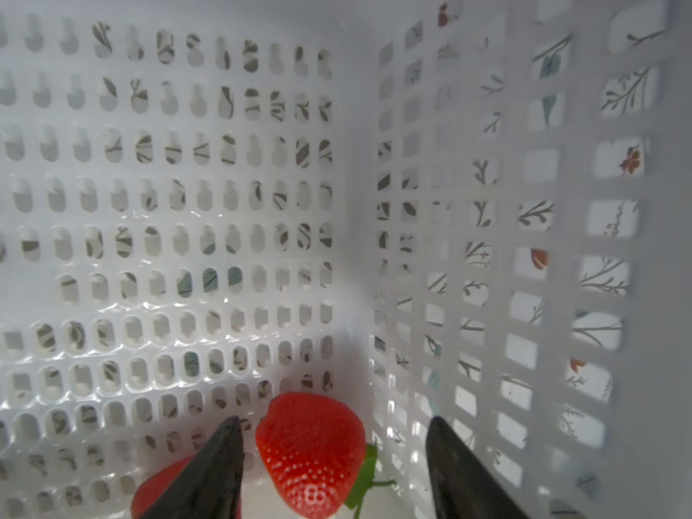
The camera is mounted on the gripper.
How far left/right must the TCP travel to sit in line with the strawberry at pixel (311, 454)? Answer in a sentence. Answer: Lining my fingers up with the strawberry at pixel (311, 454) takes a sideways move of 11 mm left.
Which direction along the image's vertical axis must the gripper shift to point at the strawberry at pixel (311, 454)? Answer in a sentence. Answer: The gripper, to aim squarely at the strawberry at pixel (311, 454), must move in the image down.
